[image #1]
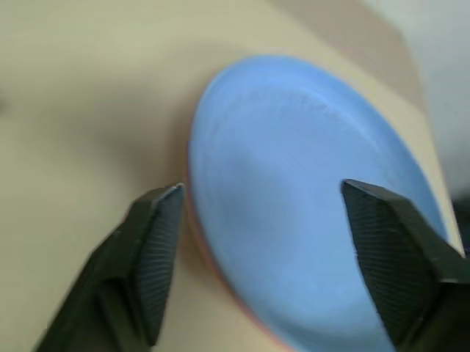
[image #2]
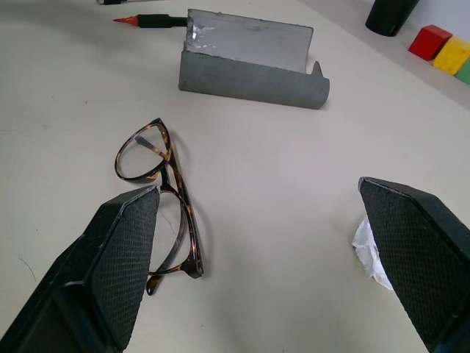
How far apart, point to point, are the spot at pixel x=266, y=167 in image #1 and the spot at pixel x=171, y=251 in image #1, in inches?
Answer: 4.9 inches
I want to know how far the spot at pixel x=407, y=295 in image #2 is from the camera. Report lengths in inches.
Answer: 3.0 inches
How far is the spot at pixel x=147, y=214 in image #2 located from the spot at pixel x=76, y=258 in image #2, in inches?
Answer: 1.2 inches
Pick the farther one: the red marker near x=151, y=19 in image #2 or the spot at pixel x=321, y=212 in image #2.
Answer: The red marker near x=151, y=19 in image #2
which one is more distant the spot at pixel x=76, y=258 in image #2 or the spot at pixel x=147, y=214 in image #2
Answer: The spot at pixel x=147, y=214 in image #2
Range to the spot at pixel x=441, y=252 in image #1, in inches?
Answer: 2.5 inches
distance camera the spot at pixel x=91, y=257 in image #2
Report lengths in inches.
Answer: 2.4 inches
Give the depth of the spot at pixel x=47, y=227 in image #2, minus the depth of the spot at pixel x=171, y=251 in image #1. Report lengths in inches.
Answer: 3.7 inches
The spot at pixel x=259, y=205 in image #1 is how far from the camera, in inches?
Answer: 7.0 inches
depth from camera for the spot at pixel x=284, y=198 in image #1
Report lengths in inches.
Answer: 7.6 inches
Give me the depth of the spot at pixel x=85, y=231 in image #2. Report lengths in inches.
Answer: 2.6 inches
